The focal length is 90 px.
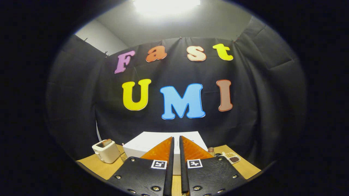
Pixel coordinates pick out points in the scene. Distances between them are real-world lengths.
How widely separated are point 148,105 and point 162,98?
0.467ft

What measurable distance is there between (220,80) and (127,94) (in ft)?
2.711

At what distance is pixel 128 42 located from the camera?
5.144ft

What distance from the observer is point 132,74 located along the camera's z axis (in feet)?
2.486

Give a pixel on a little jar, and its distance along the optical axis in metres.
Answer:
(211, 150), 0.523 metres

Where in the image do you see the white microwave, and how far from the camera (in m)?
(139,145), 0.357 m

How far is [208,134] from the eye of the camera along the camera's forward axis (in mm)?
651

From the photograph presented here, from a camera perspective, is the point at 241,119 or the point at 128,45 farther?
the point at 128,45

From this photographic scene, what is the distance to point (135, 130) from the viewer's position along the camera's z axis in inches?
27.60

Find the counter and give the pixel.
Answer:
(94, 166)

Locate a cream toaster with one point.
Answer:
(106, 151)

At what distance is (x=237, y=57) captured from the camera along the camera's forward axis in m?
0.664

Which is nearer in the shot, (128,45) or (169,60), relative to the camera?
(169,60)

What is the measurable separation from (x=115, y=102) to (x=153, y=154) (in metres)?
0.860

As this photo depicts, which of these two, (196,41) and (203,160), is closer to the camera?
(203,160)

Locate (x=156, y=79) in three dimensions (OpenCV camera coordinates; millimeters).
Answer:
(-177, -224, 731)

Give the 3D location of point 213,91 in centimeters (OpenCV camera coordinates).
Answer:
(29.0, -8.7, 65.7)

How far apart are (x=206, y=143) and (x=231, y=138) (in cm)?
24.6

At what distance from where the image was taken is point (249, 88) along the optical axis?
24.02 inches

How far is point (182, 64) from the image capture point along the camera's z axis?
2.352 feet

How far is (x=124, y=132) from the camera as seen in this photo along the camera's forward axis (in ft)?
2.305
